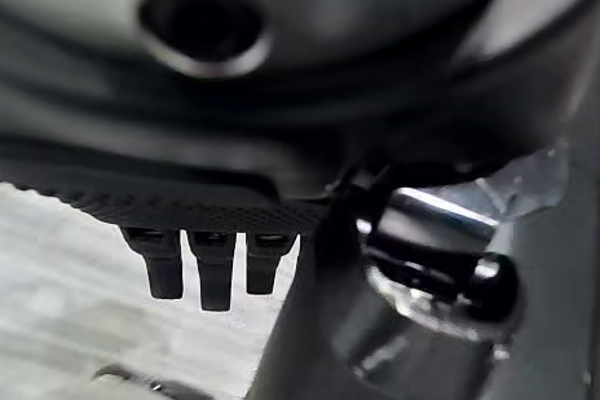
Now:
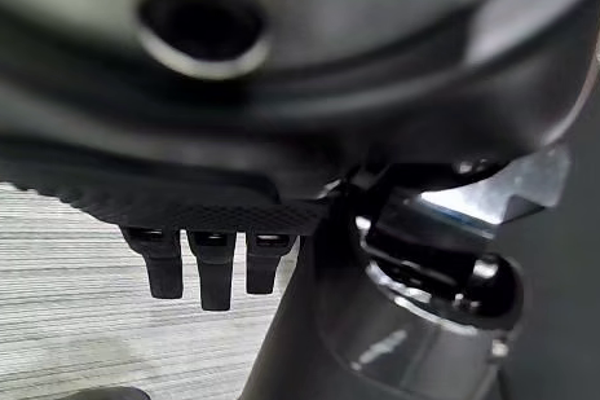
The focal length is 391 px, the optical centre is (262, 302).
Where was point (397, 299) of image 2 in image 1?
moved
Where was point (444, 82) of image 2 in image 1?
on the gripper
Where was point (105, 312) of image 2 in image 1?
[185, 331]
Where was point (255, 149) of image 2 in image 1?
on the gripper
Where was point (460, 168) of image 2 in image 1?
on the gripper
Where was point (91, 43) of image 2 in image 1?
on the gripper
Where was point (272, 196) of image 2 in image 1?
on the gripper
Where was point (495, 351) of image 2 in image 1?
on the gripper
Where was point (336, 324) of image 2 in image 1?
on the gripper
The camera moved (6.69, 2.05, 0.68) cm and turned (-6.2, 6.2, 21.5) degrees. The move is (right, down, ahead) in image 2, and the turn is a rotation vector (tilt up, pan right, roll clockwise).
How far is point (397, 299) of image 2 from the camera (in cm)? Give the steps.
Match in image 1: it moved, so can't triangulate
Depth ≈ 6.0 cm
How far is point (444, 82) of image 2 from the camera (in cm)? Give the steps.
Match in image 1: it moves with the camera, so can't triangulate
Depth ≈ 4.5 cm
